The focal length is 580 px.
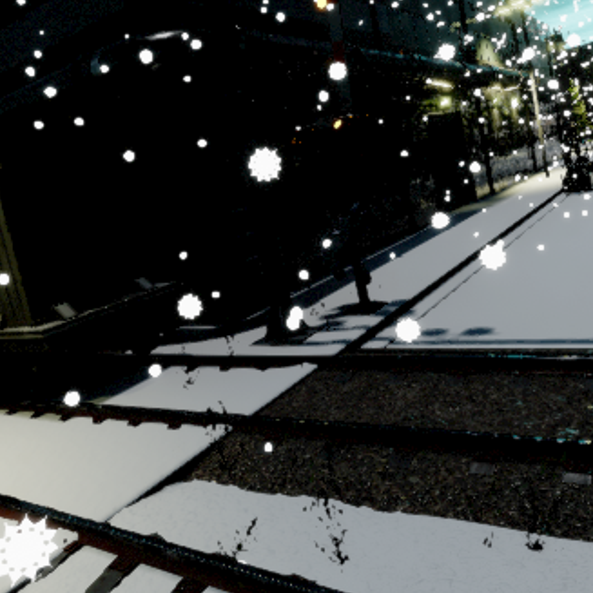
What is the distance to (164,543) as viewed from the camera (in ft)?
16.4

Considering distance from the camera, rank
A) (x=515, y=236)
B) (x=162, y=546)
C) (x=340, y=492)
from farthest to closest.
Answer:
(x=515, y=236) > (x=340, y=492) > (x=162, y=546)

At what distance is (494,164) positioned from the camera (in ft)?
102

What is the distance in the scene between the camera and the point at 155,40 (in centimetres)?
1102

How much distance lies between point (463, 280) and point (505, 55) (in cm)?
2847

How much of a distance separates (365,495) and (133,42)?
9580 mm

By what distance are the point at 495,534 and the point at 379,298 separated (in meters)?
8.12

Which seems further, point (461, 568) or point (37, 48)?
point (37, 48)

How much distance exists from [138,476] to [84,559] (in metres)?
1.27

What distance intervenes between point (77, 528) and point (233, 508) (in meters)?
1.49

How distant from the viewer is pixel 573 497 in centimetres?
502

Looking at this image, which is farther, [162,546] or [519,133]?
[519,133]

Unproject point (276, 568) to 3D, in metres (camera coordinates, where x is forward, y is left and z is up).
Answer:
(4.72, 0.16, -2.11)

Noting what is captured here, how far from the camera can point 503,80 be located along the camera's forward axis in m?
29.3

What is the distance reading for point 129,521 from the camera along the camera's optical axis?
5.83 meters

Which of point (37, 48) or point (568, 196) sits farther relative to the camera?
point (568, 196)

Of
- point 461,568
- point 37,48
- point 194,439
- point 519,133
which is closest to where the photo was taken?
point 461,568

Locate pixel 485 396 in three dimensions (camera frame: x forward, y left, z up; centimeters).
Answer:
(716, -226, -117)

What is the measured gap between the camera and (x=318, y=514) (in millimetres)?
5483

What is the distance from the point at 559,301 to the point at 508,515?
21.9ft

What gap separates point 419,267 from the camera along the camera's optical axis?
1517 centimetres

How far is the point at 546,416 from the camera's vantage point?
6.40 meters

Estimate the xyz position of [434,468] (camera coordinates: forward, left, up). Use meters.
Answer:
(5.79, -1.33, -1.64)
